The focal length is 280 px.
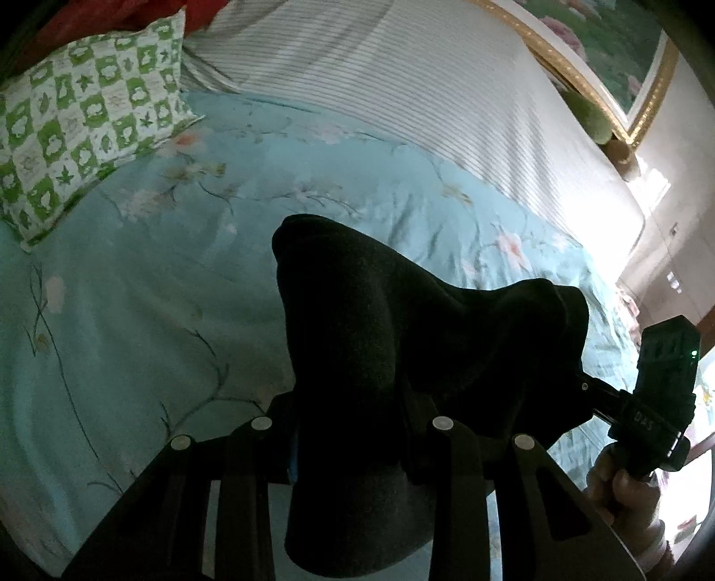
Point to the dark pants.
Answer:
(402,322)

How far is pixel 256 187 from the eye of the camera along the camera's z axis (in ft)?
0.962

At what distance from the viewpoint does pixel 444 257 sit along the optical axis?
0.343m

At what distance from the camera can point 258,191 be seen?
29.1 centimetres

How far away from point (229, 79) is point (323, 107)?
19.6 cm

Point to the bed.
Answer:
(134, 291)

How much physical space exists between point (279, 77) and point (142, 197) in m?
0.328

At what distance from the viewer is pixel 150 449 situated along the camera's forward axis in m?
0.123

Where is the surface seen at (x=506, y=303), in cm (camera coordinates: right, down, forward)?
(9.9, 0.2, 15.9)

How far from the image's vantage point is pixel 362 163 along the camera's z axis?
0.379 m

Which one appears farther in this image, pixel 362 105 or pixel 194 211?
pixel 362 105

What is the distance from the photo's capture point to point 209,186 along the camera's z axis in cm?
26.6

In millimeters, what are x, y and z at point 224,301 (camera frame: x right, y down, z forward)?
(-103, 0, 206)

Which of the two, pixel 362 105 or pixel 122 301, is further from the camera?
pixel 362 105

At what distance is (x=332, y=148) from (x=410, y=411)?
0.399 metres

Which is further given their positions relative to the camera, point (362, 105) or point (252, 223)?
point (362, 105)

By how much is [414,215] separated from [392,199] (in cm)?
3.8

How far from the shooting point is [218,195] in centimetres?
26.4

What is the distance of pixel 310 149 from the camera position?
0.361 m
